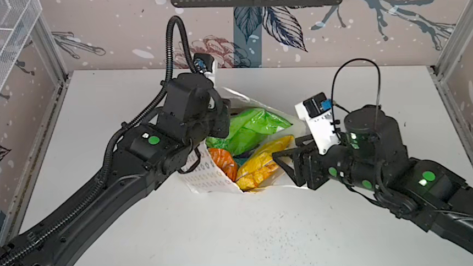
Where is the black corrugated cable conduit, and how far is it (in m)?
(45, 237), 0.434 m
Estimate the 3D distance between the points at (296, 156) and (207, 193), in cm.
38.1
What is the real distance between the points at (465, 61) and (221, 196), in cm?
82.0
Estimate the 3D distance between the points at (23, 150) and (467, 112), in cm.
126.0
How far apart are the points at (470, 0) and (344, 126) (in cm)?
76.5
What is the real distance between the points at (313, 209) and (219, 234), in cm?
23.0
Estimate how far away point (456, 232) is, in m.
0.487
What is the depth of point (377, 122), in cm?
54.6
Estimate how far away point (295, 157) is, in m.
0.639
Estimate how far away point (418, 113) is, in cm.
113.0
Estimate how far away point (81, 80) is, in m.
1.235
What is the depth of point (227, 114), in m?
0.695
